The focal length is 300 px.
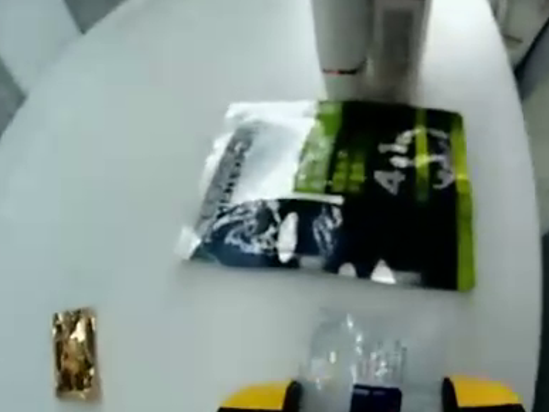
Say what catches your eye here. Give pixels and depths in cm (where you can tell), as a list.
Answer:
- blue label (366, 392): 10.3 cm
- small gold packet (75, 353)
- white table (132, 188): 21.0 cm

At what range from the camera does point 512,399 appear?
0.172ft

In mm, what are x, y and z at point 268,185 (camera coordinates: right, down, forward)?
(-3, -11, 168)

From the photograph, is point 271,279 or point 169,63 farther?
point 169,63

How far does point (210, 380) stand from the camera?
127 millimetres

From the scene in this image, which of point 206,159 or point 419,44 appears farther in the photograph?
point 206,159

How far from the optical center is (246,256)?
5.93 inches

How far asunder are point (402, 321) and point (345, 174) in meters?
0.081

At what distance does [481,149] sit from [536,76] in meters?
0.119

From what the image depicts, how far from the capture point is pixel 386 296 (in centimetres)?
12.3

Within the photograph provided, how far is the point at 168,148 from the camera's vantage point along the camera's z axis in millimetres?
218

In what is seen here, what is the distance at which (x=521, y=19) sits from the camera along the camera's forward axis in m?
1.087

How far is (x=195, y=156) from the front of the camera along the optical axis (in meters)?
0.203

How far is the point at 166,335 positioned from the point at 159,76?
26.7 cm

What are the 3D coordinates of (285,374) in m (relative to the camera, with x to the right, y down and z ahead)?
(0.002, 0.073, 0.119)

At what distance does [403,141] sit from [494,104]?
0.086m

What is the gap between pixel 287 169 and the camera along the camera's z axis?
0.557 feet

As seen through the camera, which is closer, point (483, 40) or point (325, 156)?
point (325, 156)
